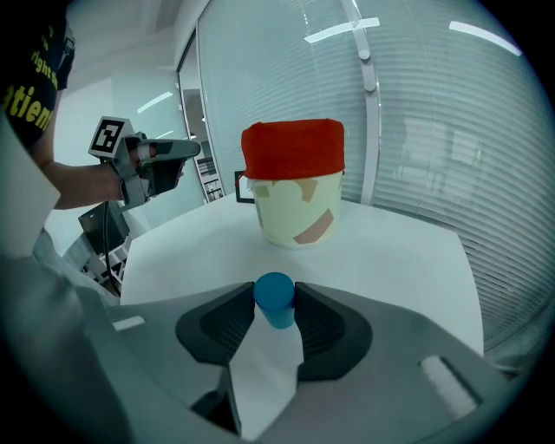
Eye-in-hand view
The z-distance from the camera to the point at x=157, y=218 is 1362 mm.
In this image, the depth of the container seen at x=298, y=213 is roughly 197 mm.
The scene depth at the blue cylinder block seen at x=274, y=291 is 97 mm.
From the viewpoint of this photo, the point at x=218, y=148 is 899 mm away.
